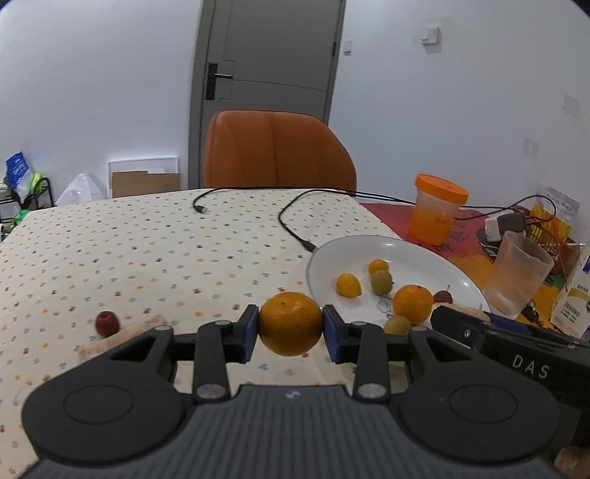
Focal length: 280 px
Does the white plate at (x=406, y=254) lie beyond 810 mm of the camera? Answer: no
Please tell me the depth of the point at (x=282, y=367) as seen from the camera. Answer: Maybe 20.4 cm.
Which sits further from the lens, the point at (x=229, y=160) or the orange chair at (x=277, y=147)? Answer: The farther one is the orange chair at (x=277, y=147).
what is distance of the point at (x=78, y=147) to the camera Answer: Around 120.2 cm.
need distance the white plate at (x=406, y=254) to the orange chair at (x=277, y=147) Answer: Around 49.9 cm, point to point.
